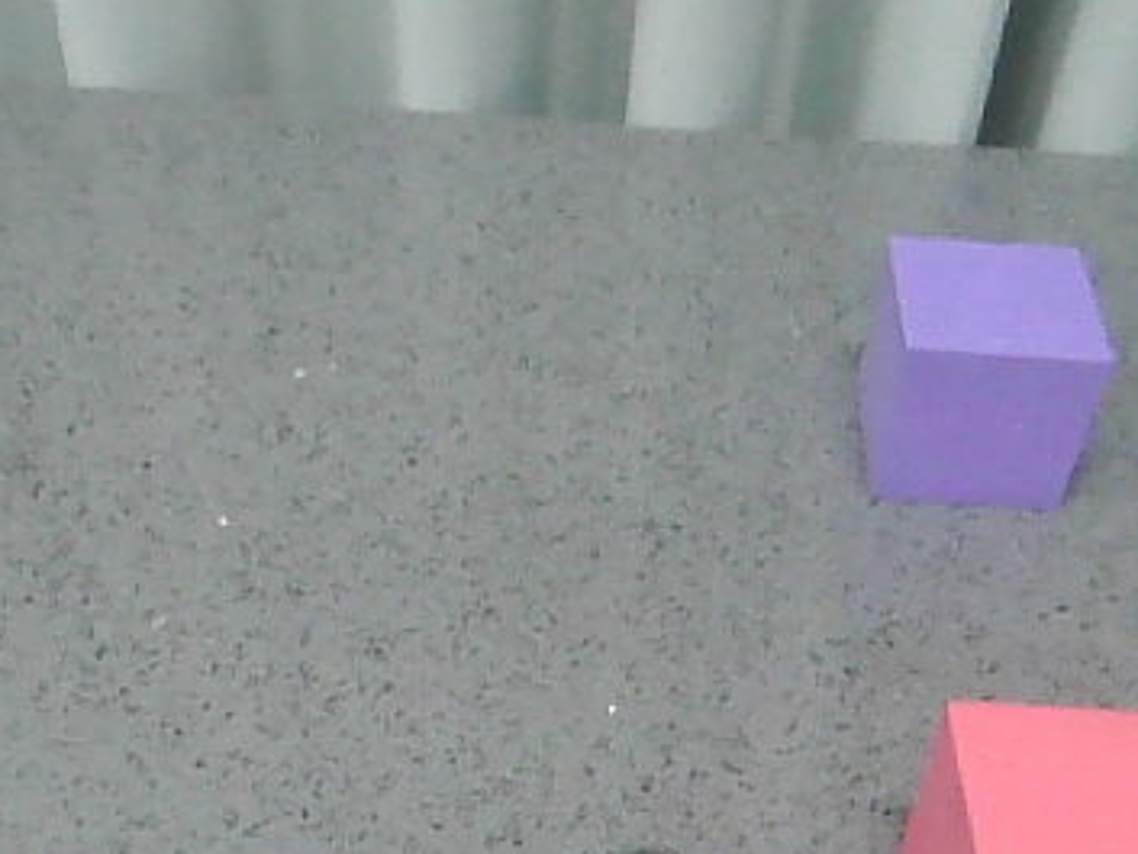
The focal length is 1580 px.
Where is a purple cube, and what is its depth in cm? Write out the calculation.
Location: (984, 365)
Edges: (979, 502), (995, 248)
Apparent span = √((995 - 979)² + (502 - 248)²) = 255 px
Real span ≈ 7.7 cm
Depth = focal length × real span / apparent span = 1580 × 7.7 / 255 = 47.7 cm
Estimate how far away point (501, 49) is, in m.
0.63
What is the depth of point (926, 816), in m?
0.37
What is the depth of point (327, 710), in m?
0.42
